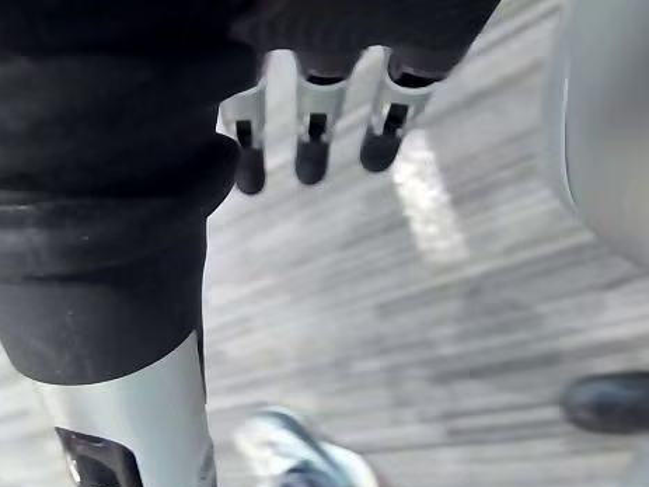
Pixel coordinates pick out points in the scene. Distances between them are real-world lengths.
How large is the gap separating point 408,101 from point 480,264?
0.476m

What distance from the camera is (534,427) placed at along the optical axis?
59.7 centimetres

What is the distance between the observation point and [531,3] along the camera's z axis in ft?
1.789

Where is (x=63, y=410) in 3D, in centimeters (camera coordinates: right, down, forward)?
(-4.0, 2.6, 6.2)

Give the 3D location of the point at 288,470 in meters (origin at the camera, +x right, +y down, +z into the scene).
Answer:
(-0.060, 0.364, 0.692)

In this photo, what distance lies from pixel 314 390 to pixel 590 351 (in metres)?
0.399

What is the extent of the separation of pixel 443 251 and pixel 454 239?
24 mm

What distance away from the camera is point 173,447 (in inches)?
2.77

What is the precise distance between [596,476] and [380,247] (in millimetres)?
389

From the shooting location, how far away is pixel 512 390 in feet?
1.981

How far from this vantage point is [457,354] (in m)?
0.628

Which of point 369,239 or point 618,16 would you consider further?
point 369,239

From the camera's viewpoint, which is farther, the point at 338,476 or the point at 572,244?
the point at 338,476

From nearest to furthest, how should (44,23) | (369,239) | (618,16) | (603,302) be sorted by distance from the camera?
1. (44,23)
2. (618,16)
3. (603,302)
4. (369,239)

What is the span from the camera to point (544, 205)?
22.16 inches

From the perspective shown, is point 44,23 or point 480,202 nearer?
point 44,23

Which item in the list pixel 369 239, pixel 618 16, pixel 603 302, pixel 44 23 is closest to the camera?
pixel 44 23

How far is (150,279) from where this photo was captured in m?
0.061

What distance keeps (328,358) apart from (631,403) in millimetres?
392

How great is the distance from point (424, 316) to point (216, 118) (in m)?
0.615

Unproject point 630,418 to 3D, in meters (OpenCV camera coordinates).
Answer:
(0.361, 0.208, 0.551)

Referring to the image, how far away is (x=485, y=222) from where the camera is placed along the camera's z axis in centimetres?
59.4

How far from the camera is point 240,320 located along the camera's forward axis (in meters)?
0.784
